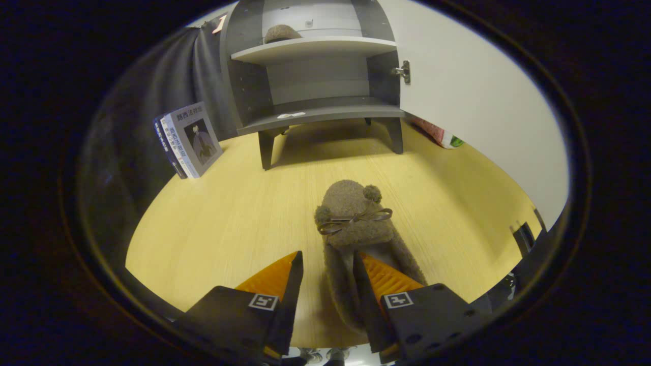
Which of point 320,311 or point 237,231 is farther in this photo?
point 237,231

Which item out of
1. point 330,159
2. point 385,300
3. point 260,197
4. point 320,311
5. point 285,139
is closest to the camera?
point 385,300

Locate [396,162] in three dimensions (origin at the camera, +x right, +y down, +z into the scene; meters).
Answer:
(0.154, -0.072, 0.357)

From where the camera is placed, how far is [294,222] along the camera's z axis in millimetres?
245

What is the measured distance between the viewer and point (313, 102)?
40.2cm

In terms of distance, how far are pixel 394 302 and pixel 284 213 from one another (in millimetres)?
230

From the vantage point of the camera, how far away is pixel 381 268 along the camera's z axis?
11.0cm

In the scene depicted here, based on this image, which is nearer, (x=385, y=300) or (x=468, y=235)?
(x=385, y=300)

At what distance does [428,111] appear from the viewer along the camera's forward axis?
207mm

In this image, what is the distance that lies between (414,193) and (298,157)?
0.28m

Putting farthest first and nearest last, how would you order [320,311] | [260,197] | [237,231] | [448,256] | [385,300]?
1. [260,197]
2. [237,231]
3. [448,256]
4. [320,311]
5. [385,300]

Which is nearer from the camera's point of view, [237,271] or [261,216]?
[237,271]

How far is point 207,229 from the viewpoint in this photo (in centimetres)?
23.6

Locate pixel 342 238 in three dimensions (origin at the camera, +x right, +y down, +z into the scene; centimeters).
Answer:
(1.2, 5.3, 15.3)

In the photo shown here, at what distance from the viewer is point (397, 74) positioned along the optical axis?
240mm

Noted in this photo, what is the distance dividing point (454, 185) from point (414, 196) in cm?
11.8

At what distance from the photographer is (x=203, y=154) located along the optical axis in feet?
1.28

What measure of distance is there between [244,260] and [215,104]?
778 mm

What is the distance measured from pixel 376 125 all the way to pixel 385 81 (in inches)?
9.21

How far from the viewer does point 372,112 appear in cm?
27.9

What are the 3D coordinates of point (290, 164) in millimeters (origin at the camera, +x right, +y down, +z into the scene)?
(-92, -67, 375)

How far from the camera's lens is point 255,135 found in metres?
0.58

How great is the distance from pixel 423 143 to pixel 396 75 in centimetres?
26.1
